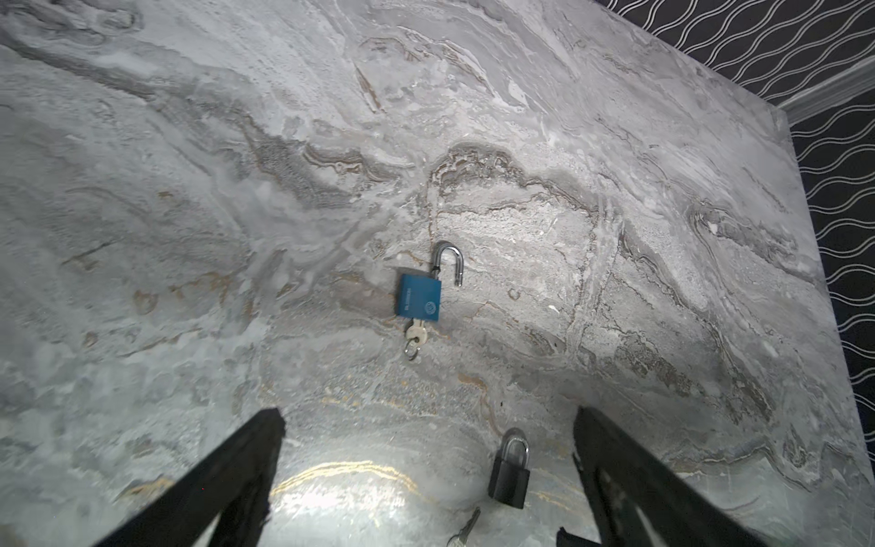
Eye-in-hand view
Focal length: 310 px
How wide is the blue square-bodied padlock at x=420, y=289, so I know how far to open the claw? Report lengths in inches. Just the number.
1.4

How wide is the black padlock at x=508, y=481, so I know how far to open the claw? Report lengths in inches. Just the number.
1.2

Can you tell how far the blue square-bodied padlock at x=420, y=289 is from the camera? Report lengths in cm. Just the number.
26.6

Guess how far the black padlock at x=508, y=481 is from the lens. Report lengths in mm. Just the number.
258

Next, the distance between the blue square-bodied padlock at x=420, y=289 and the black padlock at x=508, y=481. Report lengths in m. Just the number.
0.169

